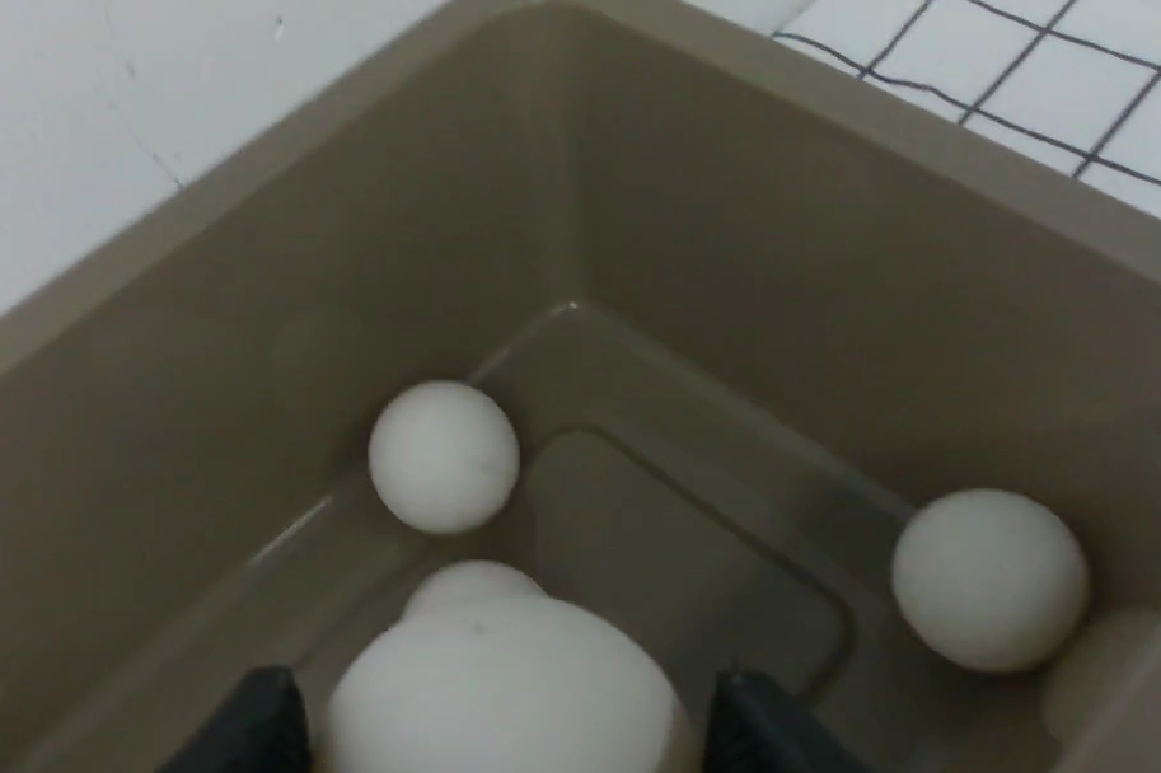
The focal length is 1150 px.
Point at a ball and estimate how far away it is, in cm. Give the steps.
Position in the image: (991, 570)
Edge pixels: (927, 643), (1054, 515)
Apparent size = √((1054 − 927)² + (643 − 515)²) = 180 px
Physical size ≈ 4.2 cm
Depth = focal length × physical size ÷ apparent size = 1150 × 4.2 ÷ 180 = 26.8 cm
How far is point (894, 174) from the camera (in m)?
0.267
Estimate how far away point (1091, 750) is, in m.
0.179
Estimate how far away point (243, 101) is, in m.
0.259
